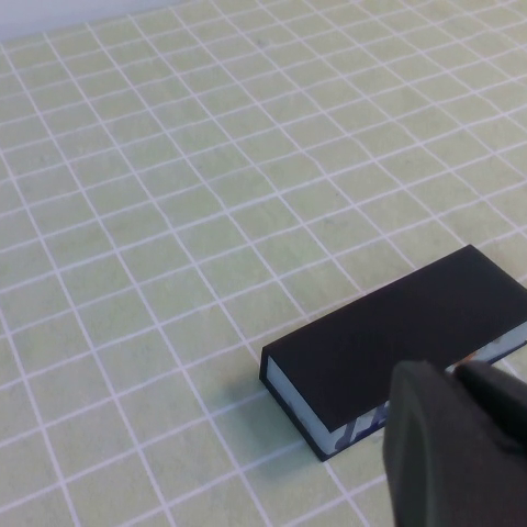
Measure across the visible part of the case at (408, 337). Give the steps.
Physical span: about 17.5 cm
Edge pixels: (284, 409), (512, 278)
Span in pixels = sqrt((512 - 284)^2 + (409 - 278)^2) = 263 px
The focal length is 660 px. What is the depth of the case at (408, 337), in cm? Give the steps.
Distance from the camera = focal length * physical span / span in pixels = 660 * 17.5 / 263 = 43.9 cm
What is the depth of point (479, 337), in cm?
40.7
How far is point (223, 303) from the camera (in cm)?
47.8
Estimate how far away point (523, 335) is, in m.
0.433
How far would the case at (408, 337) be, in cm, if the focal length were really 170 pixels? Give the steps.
Distance from the camera = focal length * physical span / span in pixels = 170 * 17.5 / 263 = 11.3 cm
